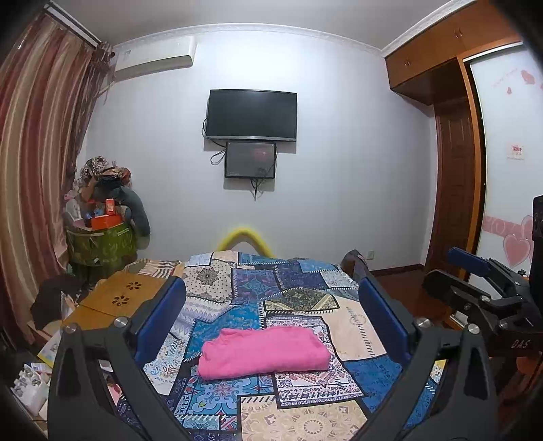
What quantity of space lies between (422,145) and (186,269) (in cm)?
258.7

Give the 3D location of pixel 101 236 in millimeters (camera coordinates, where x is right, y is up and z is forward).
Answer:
(-1255, -128, 1150)

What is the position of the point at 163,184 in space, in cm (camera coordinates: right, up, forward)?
(-93.0, 29.8, 159.3)

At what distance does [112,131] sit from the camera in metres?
1.42

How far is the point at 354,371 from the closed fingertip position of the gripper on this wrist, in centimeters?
41.4

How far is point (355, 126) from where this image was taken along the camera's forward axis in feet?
5.61

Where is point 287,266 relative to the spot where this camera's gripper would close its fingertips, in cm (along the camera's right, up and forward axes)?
(7.4, -19.9, 87.4)

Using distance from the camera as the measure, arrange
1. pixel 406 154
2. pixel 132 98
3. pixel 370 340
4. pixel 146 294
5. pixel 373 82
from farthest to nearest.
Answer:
pixel 406 154 → pixel 373 82 → pixel 132 98 → pixel 146 294 → pixel 370 340

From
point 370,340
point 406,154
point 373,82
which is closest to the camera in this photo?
point 370,340

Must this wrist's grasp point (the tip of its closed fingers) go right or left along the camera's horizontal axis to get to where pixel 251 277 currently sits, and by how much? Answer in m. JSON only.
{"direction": "left", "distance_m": 0.089}

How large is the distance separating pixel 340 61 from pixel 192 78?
4.693 ft

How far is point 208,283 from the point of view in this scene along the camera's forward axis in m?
0.83

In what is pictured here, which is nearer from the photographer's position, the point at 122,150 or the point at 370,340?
the point at 370,340

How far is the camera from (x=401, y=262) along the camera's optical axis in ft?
6.82

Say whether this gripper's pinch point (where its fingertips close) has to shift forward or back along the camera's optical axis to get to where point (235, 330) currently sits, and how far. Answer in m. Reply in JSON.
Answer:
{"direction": "forward", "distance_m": 0.340}

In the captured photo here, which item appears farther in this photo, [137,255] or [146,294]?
[137,255]

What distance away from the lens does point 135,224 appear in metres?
1.49

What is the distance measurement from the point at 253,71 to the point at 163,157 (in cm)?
108.8

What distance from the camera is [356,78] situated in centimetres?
161.8

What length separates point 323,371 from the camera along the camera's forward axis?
0.35 m

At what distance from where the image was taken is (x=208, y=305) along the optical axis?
714 mm

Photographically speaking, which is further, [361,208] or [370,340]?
[361,208]

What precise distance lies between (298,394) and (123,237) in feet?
5.50

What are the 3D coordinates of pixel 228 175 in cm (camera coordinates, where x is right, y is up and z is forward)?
(-34.5, 34.2, 158.4)

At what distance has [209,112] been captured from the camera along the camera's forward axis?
1471mm

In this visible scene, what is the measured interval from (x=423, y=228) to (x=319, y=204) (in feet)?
4.79

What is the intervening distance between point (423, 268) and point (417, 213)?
2.327 feet
